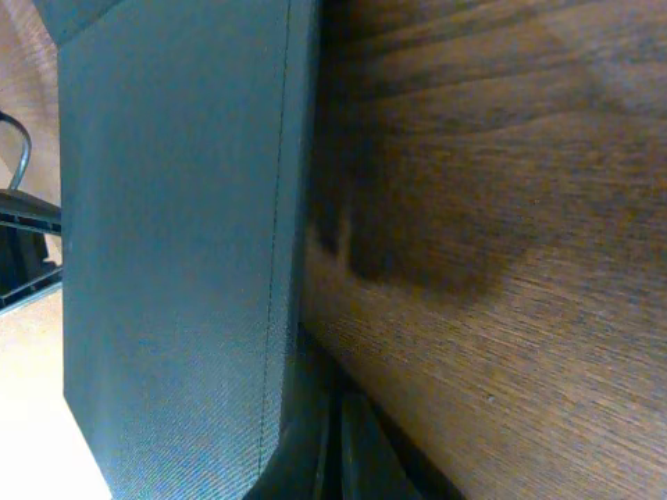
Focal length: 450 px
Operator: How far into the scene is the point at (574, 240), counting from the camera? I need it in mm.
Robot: 71
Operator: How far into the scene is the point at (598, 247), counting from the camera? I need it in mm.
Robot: 68
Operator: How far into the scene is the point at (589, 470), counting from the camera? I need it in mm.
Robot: 94
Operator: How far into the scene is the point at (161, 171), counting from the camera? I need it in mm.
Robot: 116
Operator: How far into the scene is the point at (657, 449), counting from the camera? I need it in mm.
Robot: 78
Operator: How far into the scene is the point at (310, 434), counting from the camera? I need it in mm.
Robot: 72
